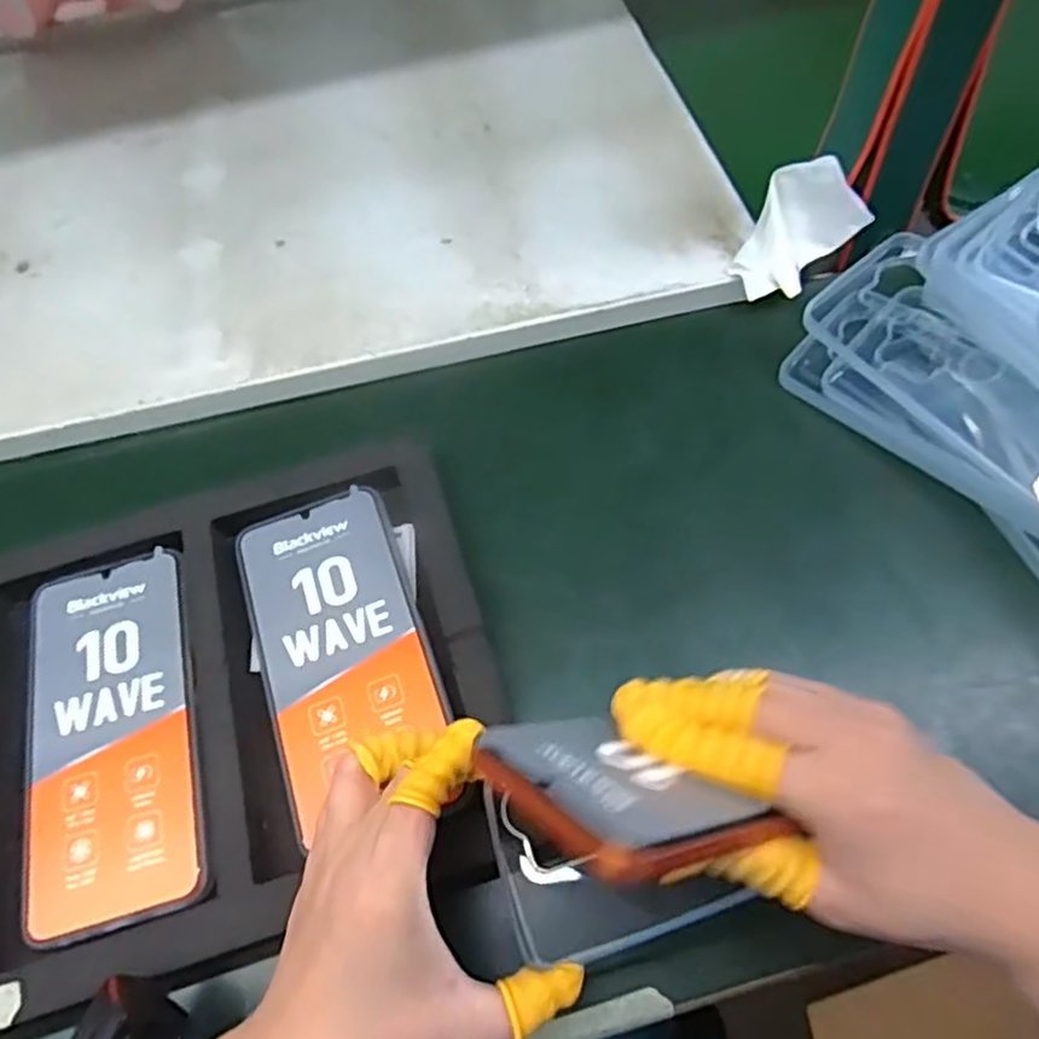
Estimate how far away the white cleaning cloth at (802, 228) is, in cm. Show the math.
Edges: (731, 274), (840, 165)
Actual size across the view ≈ 9.2 cm
Size in pixels = √((840 − 731)² + (274 − 165)²) = 154 px
Focal length ≈ 760 px
Distance = focal length × actual size / size in pixels = 760 × 9.2 / 154 = 45.4 cm
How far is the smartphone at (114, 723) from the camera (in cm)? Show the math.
Edges: (114, 565), (114, 928)
Actual size across the view ≈ 17.1 cm
Size in pixels = 928 − 565 = 363 px
Distance = focal length × actual size / size in pixels = 760 × 17.1 / 363 = 35.8 cm
